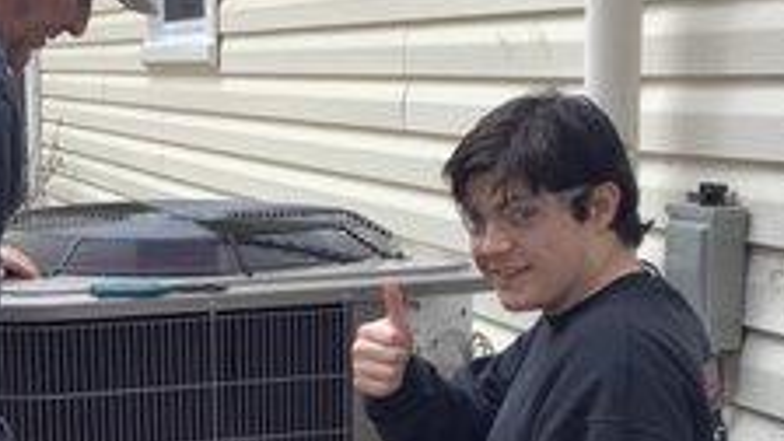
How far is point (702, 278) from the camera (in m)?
2.918
